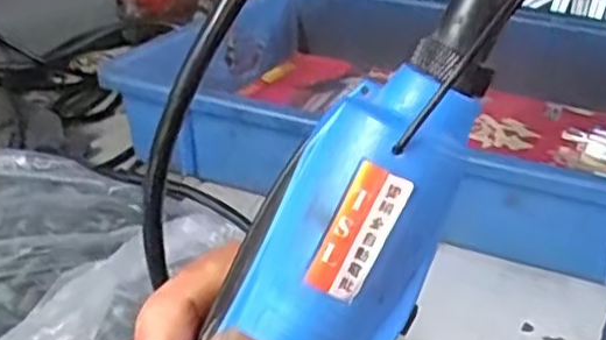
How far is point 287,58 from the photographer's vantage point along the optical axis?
78.3cm

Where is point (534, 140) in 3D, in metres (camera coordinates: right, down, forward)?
(0.194, -0.025, 0.633)

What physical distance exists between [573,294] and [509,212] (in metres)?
0.065

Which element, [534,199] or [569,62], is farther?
[569,62]

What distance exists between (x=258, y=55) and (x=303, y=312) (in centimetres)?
57.8

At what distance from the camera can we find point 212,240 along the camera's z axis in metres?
0.434

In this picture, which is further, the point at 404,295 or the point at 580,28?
the point at 580,28

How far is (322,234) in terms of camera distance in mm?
166

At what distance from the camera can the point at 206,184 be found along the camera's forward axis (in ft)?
1.892

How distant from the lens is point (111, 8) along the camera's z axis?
2.604 ft

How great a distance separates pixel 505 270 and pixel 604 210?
3.14 inches

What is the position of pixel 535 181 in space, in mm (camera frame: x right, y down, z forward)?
(133, 6, 429)

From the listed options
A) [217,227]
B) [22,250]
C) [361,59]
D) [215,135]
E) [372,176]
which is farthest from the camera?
[361,59]

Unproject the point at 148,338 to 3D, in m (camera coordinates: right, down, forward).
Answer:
(-0.037, 0.041, 0.187)

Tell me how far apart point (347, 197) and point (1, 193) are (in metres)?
0.320

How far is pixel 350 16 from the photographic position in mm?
750

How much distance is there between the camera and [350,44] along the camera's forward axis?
0.776 meters

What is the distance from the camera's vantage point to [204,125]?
21.35 inches

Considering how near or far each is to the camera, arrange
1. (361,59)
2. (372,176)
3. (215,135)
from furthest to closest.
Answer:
1. (361,59)
2. (215,135)
3. (372,176)

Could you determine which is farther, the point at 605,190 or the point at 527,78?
the point at 527,78

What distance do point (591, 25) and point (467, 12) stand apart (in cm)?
56.6

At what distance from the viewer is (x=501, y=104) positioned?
28.43 inches

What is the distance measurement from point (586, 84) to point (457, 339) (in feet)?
1.160
